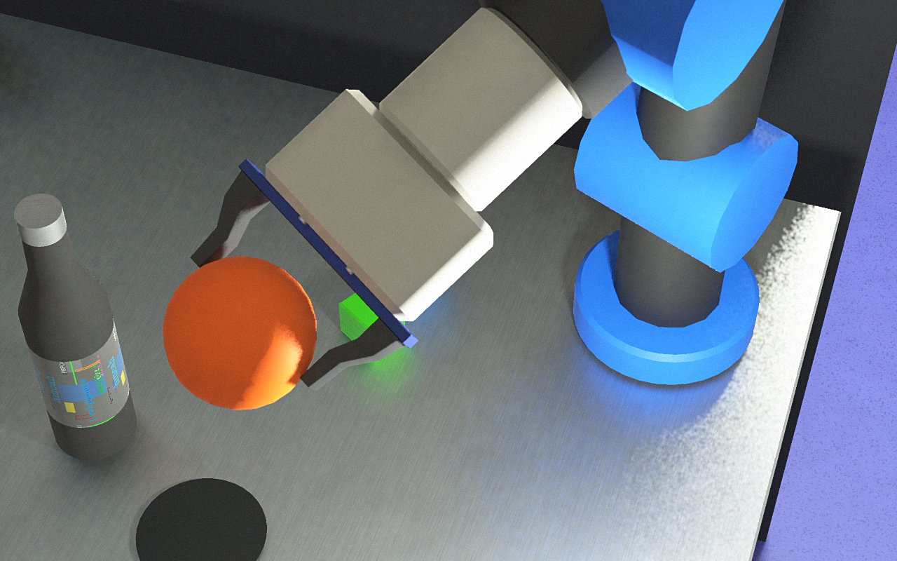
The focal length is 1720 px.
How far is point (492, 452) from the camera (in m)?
1.239
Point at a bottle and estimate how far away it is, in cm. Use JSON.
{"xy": [71, 338], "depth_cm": 113.0}
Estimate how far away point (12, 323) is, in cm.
131.6
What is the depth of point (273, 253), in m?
1.363
